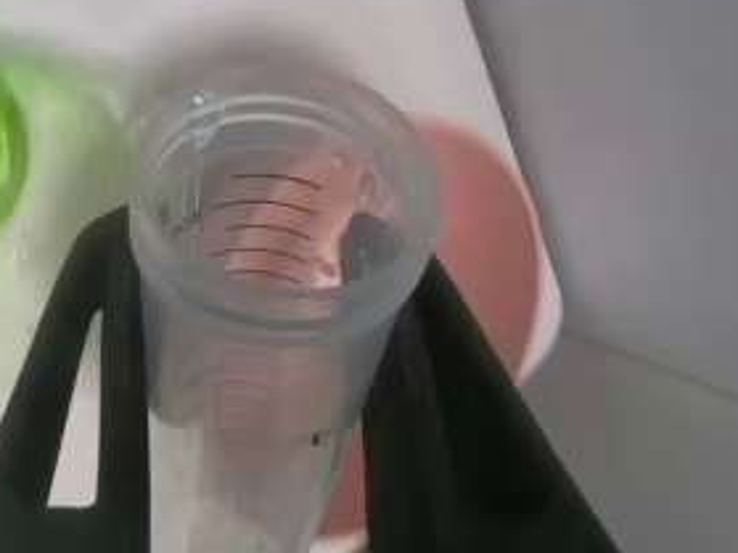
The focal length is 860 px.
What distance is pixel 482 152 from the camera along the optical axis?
0.996ft

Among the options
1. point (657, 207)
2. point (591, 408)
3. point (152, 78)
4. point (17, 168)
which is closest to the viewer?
point (17, 168)

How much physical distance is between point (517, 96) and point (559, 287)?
12.2cm

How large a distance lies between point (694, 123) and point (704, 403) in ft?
0.57

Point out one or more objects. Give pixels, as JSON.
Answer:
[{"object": "empty clear test tube", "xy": [260, 347]}]

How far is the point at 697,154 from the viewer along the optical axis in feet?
1.17

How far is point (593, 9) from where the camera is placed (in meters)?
0.34

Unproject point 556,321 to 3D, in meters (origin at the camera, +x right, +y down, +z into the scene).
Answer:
(0.096, 0.024, 0.491)

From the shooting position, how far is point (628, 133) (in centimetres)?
37.1

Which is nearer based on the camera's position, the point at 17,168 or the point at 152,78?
the point at 17,168

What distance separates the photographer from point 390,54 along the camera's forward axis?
1.157 ft

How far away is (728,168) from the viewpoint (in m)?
0.35

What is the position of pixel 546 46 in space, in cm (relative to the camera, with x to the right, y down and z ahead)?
(6.8, -9.2, 36.7)

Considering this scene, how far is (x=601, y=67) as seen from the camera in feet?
1.16

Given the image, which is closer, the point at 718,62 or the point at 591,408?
the point at 718,62

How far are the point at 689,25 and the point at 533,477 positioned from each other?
0.27 m

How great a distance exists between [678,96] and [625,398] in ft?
0.70

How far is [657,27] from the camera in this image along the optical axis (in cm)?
32.6
